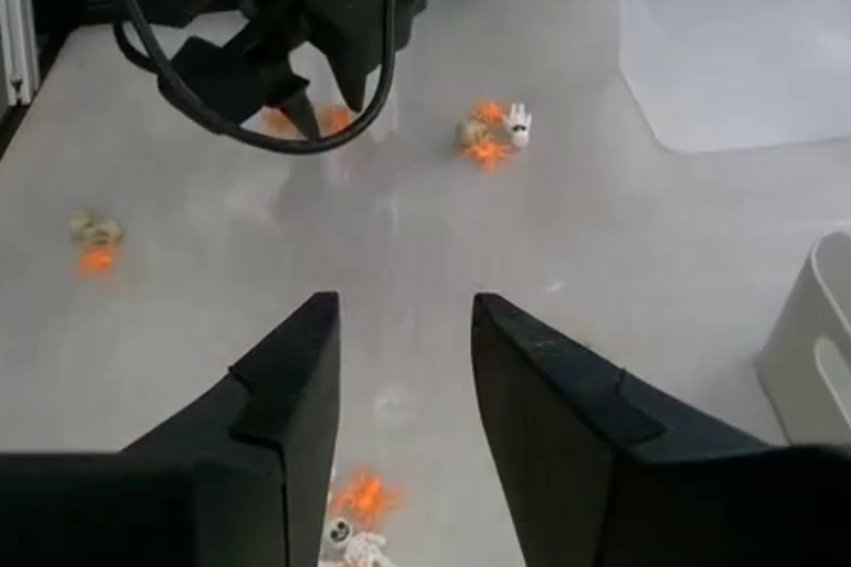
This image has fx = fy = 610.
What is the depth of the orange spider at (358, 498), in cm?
28.0
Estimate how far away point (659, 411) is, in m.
0.066
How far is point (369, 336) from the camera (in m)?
0.331
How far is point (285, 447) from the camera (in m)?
0.059
